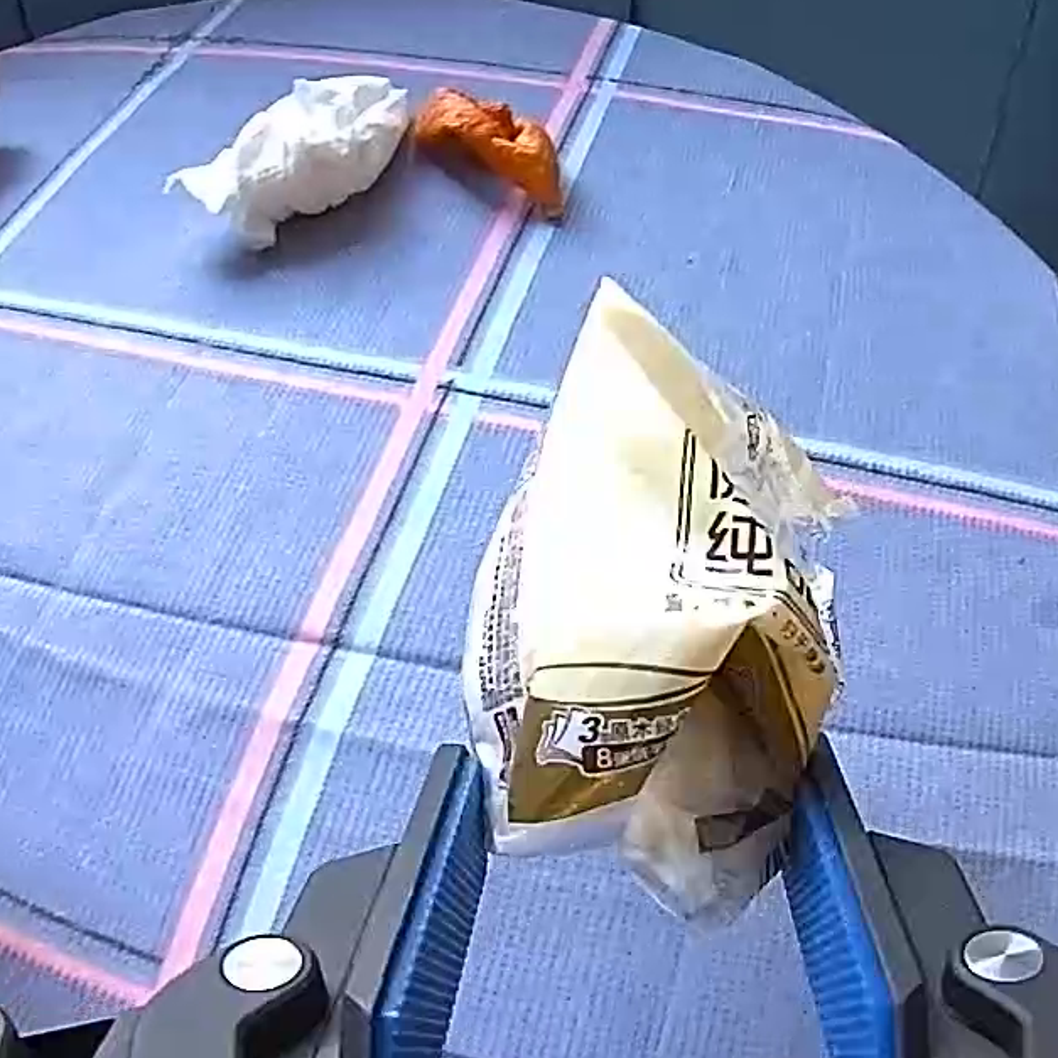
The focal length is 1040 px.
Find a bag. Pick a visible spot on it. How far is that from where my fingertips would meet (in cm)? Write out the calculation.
Where the fingertips would meet: pixel (637, 789), depth ≈ 12.9 cm
Bag: pixel (653, 625), depth ≈ 10.3 cm
Forward = object depth - fingertip depth = 10.3 - 12.9 = -2.6 cm
Right of the fingertips ≈ 0.1 cm
Down from the fingertips ≈ -2.4 cm
Total distance = √(forward² + right² + down²) = √((-2.6)² + 0.1² + (-2.4)²) = 3.5 cm
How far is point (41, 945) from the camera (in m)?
0.158
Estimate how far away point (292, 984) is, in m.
0.073
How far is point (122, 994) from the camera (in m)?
0.154
